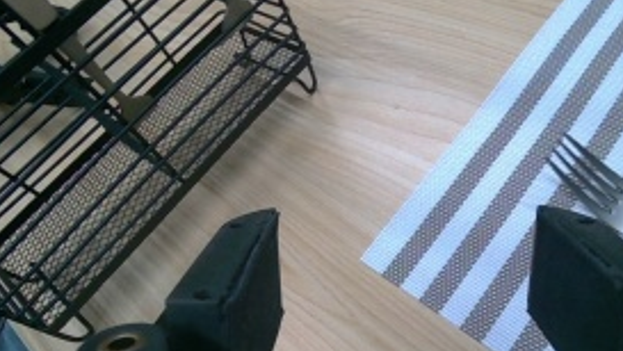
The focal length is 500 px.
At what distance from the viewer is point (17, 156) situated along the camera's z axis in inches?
15.58

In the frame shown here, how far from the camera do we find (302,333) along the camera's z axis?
0.23 m

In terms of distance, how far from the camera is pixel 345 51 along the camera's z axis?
331 mm

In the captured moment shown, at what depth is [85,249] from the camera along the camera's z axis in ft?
1.02

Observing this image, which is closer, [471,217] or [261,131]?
[471,217]

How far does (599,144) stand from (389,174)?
0.349ft

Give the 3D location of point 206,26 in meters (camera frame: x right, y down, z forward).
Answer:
(-0.077, -0.112, 0.394)

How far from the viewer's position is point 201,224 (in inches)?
11.49

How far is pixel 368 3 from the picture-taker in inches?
13.75

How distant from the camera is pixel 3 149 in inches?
15.80

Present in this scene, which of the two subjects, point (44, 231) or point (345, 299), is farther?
point (44, 231)

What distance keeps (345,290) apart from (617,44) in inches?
7.84

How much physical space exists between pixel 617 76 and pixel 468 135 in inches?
3.29

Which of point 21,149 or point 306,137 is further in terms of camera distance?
point 21,149

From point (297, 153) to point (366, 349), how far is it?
12.4cm

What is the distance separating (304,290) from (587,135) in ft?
0.53

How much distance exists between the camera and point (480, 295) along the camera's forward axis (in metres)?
0.21

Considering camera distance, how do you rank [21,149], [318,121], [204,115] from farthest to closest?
[21,149], [204,115], [318,121]

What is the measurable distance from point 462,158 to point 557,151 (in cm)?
4.8

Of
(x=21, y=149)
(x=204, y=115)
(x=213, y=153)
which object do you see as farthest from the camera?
(x=21, y=149)

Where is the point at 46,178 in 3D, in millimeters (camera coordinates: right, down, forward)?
(-183, 3, 369)

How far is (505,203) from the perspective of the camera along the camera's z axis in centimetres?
23.3

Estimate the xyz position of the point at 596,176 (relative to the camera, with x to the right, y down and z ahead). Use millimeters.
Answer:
(135, 0, 222)
